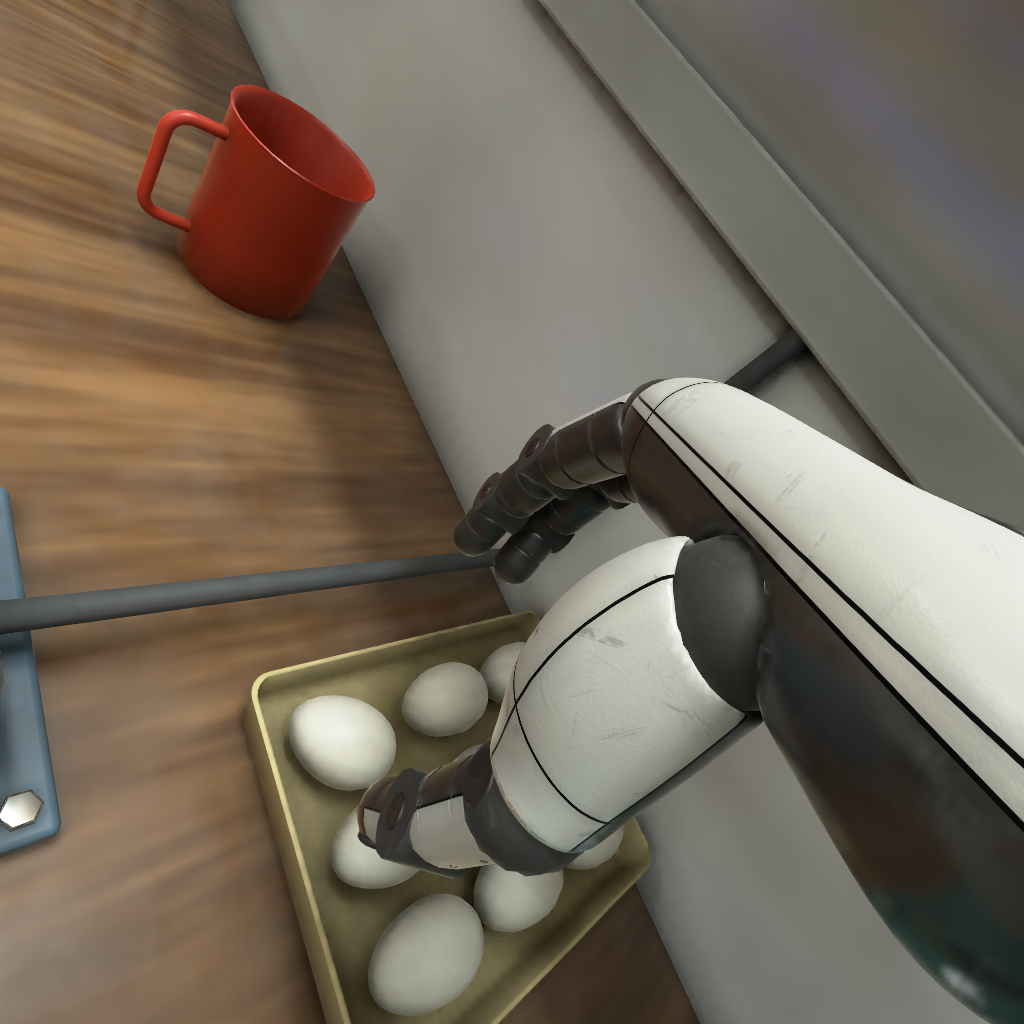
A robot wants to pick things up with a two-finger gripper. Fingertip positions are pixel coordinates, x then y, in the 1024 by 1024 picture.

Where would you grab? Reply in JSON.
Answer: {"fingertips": [[408, 663], [458, 756]]}

